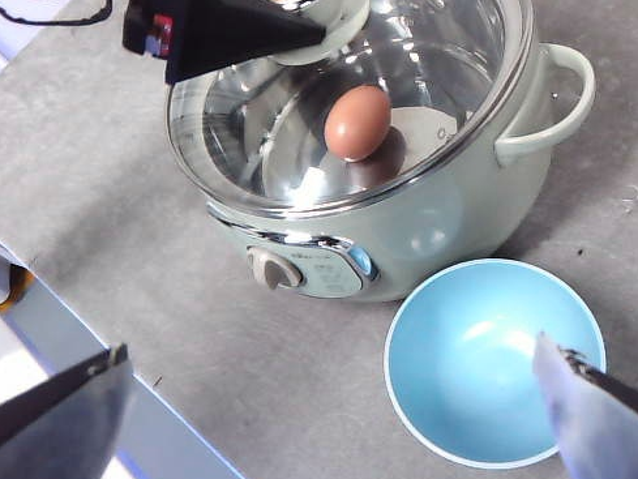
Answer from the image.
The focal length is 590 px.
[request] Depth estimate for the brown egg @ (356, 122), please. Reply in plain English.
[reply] The brown egg @ (356, 122) is at a depth of 403 mm.
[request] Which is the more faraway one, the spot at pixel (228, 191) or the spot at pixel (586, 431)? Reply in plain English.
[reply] Depth comparison of the spot at pixel (228, 191) and the spot at pixel (586, 431): the farther is the spot at pixel (228, 191).
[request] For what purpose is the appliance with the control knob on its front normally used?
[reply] Cooking food
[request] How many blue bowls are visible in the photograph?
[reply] There is one blue bowl.
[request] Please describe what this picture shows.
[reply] The picture shows a pale green electric cooking pot with a brown egg at its opening, beside an empty light blue bowl on a grey surface, with parts of robotic grippers visible at the edges.
